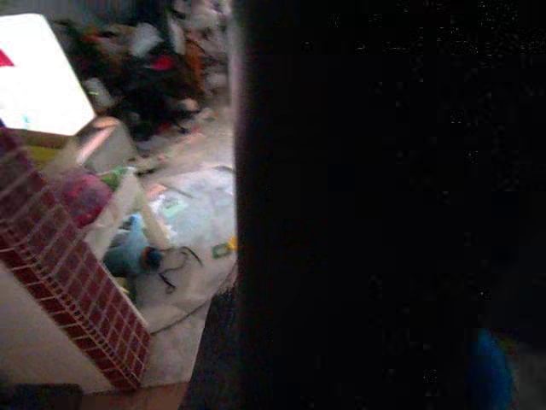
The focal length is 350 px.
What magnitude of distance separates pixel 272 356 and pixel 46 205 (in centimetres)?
83.4

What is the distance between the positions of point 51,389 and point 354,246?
1165 millimetres

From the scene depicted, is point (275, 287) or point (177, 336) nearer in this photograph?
point (275, 287)

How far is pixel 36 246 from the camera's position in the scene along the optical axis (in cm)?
68.7

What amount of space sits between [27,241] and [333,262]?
2.564 feet

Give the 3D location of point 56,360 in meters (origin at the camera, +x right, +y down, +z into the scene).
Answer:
(-0.539, 0.400, 0.869)

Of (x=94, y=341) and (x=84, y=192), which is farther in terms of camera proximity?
(x=84, y=192)

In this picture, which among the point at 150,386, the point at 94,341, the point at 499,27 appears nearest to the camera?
the point at 499,27

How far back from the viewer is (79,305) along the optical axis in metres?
0.775

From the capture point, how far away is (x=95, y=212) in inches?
39.03

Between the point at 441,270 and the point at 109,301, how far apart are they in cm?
97.3

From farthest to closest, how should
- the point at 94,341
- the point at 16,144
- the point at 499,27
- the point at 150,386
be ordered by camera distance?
the point at 150,386 > the point at 94,341 > the point at 16,144 > the point at 499,27

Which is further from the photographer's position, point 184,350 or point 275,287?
point 184,350

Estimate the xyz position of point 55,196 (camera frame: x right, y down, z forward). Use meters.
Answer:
(-0.486, -0.007, 0.780)

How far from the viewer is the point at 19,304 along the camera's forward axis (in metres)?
0.739

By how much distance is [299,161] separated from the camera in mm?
54

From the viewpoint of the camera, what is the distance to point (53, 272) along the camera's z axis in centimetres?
71.6

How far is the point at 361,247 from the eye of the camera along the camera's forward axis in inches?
2.28

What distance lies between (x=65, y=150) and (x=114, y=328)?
0.556 metres

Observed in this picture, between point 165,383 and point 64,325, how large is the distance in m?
0.322

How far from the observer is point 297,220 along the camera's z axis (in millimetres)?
57

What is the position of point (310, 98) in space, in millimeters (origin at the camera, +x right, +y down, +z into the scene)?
(5, -15, 51)

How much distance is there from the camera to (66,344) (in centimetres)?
82.9
